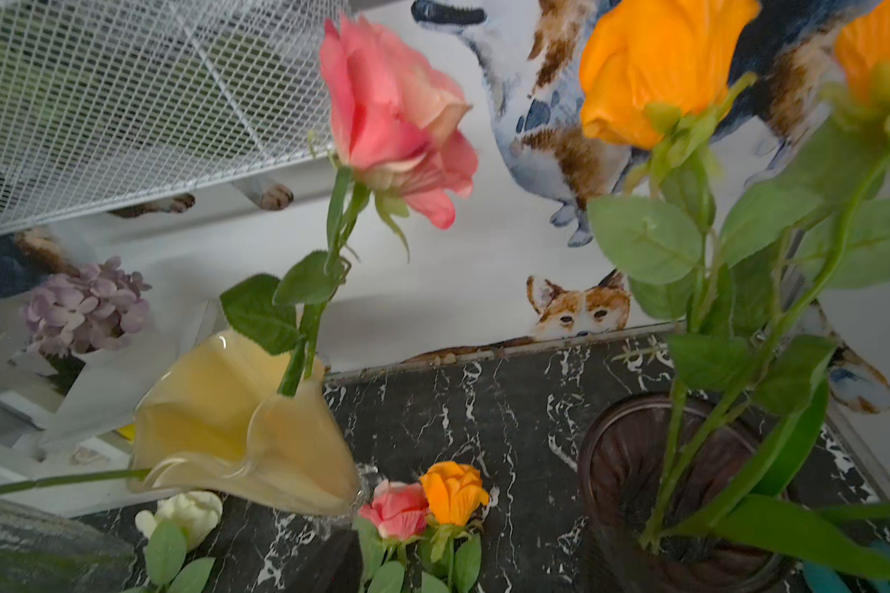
Give me the range from the camera to the orange rose near <451, 483>. Round it.
Answer:
38 cm
State the lateral offset of the leaf near <260, 320> with respect to the gripper tips. Round it.
Answer:
11 cm to the left
Compute the left/right, up/down and forward/back components of the move to the orange tulip near <660, 47>, in the hand frame. Round it.
Answer:
7 cm to the right; 12 cm up; 12 cm forward
Looking at the image, is the orange rose near <451, 483> situated on the gripper's left or right?
Answer:
left
The leaf near <260, 320>: how far in front of the fingers, along the direction the hand points? Round it.
Answer:
11 cm
Robot, how far up or down in your own frame do you need to shift to line up with the leaf near <260, 320>? Round it.
Answer:
1 cm up
